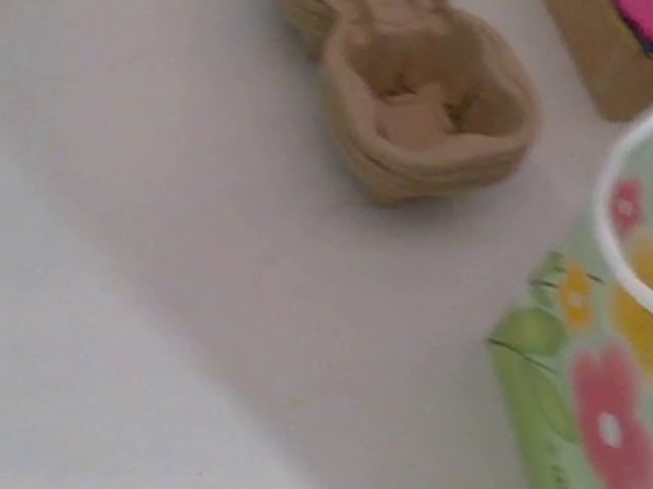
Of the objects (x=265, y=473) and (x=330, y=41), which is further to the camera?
(x=330, y=41)

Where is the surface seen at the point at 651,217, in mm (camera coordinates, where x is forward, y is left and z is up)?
(264, -106, 9)

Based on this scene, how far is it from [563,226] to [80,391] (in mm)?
277

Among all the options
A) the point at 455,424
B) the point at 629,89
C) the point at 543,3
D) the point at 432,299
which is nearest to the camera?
the point at 455,424

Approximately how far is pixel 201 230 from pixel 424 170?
12.0cm

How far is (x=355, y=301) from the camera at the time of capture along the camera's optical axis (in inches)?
16.35

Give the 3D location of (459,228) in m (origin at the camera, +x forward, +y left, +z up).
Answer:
(0.450, -0.074, 0.010)

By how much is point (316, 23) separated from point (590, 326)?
0.23 m

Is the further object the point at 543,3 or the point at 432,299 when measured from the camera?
the point at 543,3

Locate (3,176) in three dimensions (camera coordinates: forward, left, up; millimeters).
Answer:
(414, 169, 35)

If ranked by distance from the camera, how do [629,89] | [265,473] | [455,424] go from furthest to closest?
[629,89] → [455,424] → [265,473]

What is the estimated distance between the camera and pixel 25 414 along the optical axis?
0.36 metres

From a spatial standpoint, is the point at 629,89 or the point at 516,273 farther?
the point at 629,89

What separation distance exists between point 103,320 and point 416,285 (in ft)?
0.53

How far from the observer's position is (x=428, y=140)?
0.44 meters

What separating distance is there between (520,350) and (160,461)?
170mm

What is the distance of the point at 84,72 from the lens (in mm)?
458

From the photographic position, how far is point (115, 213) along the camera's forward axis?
0.42 metres

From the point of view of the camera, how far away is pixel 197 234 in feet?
1.37

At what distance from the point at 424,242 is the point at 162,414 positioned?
16.6cm

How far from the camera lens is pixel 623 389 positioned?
0.956 ft

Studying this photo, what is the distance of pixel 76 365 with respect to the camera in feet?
1.22

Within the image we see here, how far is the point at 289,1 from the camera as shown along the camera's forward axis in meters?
0.44
